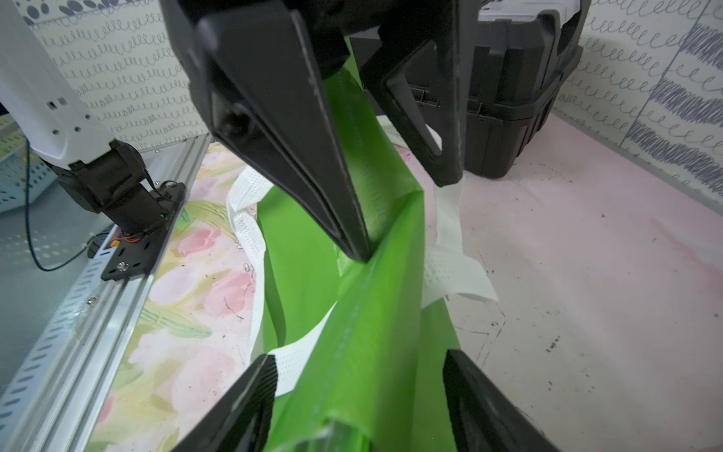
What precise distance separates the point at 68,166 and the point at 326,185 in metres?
0.430

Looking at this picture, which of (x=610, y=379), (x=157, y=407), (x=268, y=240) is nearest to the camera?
(x=268, y=240)

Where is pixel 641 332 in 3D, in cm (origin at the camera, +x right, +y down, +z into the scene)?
(25.6, 9.4, 22.8)

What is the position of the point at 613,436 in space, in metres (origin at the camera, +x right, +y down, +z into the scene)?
(0.191, 0.150, 0.189)

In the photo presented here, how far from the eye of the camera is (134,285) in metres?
0.362

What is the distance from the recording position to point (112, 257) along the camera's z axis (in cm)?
39.3

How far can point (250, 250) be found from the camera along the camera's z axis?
0.654ft

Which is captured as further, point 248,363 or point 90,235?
point 90,235

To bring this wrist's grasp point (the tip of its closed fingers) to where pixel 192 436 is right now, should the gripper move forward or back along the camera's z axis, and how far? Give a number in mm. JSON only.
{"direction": "back", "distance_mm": 37}

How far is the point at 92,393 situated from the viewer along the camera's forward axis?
0.894 ft

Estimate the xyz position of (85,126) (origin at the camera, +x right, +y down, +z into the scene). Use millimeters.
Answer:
(-348, -112, 321)

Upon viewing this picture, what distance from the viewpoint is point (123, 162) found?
36.1 centimetres

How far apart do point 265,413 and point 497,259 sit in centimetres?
28.9

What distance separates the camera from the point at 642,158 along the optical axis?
38.0 centimetres

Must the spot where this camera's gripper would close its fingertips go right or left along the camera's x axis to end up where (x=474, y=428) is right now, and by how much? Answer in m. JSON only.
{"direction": "right", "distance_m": 0.036}

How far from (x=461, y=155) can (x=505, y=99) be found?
0.240 metres

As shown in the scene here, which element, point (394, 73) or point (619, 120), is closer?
point (394, 73)

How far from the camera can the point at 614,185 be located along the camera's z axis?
338mm

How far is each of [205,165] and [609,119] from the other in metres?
0.760

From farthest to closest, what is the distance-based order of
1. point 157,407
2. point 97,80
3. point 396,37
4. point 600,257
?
point 97,80, point 600,257, point 157,407, point 396,37

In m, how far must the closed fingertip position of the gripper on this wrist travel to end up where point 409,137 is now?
0.106

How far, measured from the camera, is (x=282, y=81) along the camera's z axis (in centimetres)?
6.4

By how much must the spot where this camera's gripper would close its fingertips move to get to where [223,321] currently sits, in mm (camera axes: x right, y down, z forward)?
(-162, 62, 208)

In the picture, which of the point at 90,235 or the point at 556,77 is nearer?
the point at 556,77

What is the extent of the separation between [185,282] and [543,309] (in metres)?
0.438

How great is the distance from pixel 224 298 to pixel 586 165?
1.759 ft

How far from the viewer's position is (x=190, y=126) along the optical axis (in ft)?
2.100
